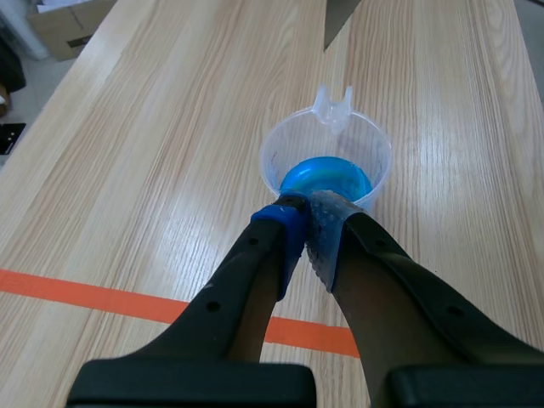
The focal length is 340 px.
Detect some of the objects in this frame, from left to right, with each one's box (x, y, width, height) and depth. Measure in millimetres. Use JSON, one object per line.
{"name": "orange tape strip", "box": [0, 269, 359, 89], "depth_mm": 258}
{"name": "cardboard box", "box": [27, 0, 89, 60], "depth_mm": 1773}
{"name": "clear plastic cup", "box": [260, 86, 132, 126], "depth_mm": 264}

